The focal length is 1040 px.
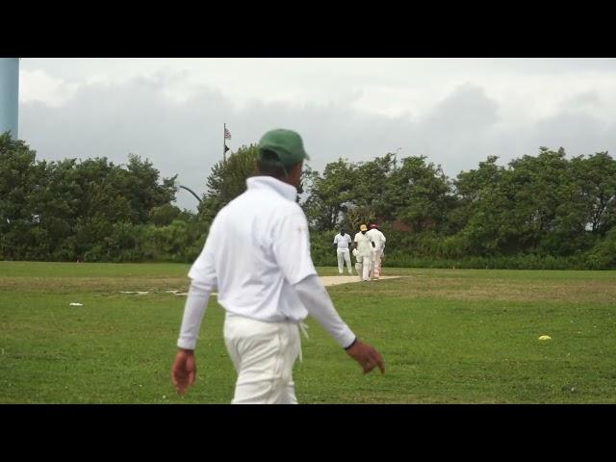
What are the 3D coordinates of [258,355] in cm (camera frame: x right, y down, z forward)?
(-24, 60, 502)

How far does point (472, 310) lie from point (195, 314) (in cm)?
1645

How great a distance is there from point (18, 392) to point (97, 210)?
2244 inches

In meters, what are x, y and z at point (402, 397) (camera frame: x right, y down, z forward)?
(0.96, 1.69, 10.51)

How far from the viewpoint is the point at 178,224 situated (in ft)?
190

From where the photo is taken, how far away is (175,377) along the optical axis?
5.38 m

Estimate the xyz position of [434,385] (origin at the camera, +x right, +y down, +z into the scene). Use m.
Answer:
(1.38, 1.68, 11.30)

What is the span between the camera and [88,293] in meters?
26.2

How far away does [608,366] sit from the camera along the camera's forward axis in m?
13.0

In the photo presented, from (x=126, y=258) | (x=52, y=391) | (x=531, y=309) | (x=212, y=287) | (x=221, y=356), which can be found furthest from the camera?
(x=126, y=258)

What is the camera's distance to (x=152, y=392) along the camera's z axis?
35.0 ft

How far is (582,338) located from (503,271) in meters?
33.1

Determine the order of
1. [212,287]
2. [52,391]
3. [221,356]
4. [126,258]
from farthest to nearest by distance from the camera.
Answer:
[126,258] > [221,356] > [52,391] > [212,287]

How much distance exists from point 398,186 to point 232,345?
2483 inches

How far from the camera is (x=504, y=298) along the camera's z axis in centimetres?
2502

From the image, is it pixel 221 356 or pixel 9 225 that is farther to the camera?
pixel 9 225

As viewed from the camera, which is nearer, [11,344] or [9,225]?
[11,344]

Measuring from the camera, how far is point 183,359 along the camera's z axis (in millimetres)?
5352

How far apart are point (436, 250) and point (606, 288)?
31466 millimetres

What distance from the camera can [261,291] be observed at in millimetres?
5027

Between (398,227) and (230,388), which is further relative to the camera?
(398,227)

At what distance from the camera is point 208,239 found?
5148mm

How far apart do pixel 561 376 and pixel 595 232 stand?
54905 millimetres
